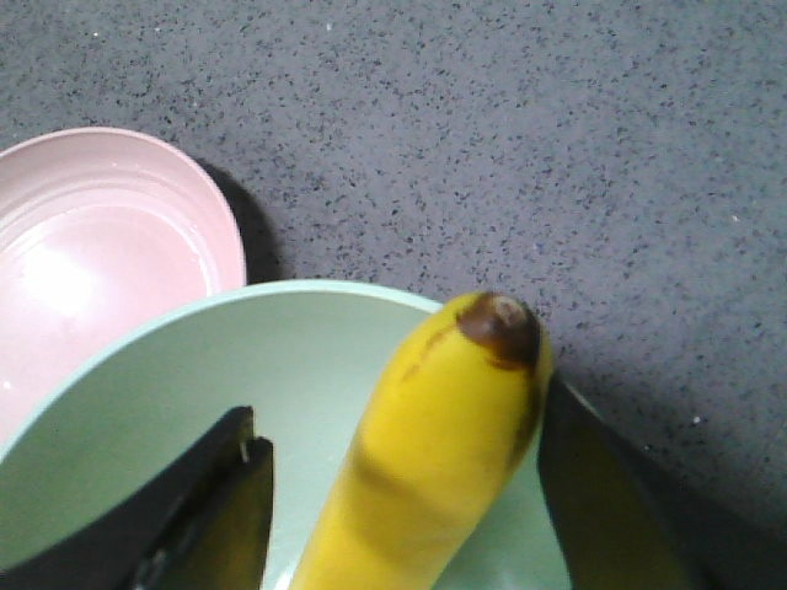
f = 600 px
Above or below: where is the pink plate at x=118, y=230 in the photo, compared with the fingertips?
above
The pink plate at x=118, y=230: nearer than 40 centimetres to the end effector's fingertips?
yes
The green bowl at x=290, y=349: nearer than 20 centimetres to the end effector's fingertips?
yes
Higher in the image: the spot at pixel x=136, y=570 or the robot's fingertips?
the robot's fingertips
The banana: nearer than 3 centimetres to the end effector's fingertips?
yes
